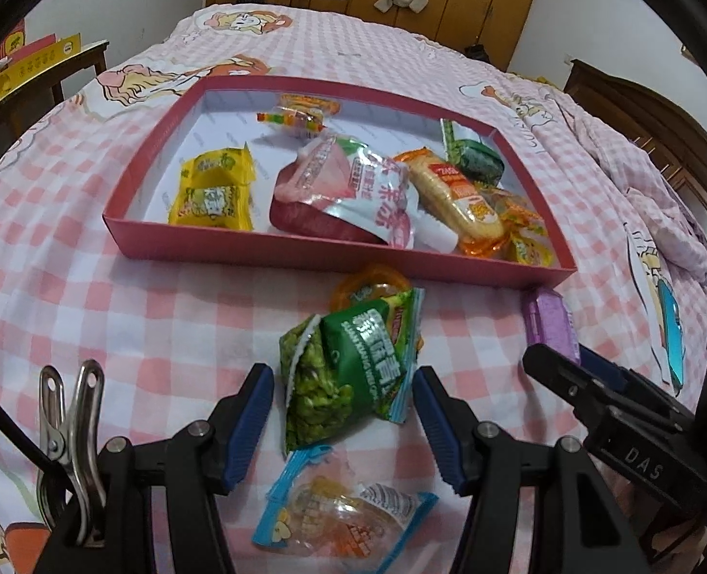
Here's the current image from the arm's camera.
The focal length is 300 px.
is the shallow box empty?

No, it isn't

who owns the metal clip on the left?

I can't tell who owns it from a photo.

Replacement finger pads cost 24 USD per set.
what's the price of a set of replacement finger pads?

24 USD

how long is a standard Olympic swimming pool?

An Olympic swimming pool is 50 metres long.

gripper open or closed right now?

Open

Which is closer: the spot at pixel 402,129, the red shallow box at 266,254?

red shallow box at 266,254

